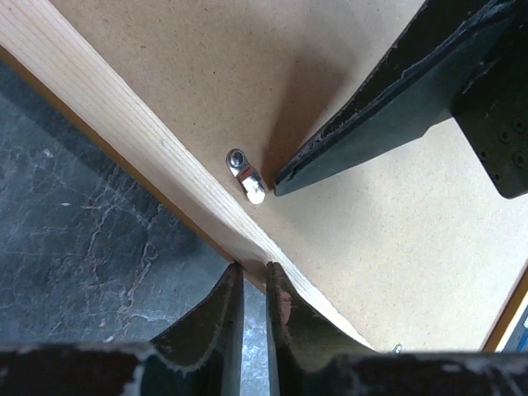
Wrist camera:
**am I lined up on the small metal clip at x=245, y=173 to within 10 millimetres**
nope

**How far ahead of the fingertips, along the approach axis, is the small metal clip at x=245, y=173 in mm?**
24 millimetres

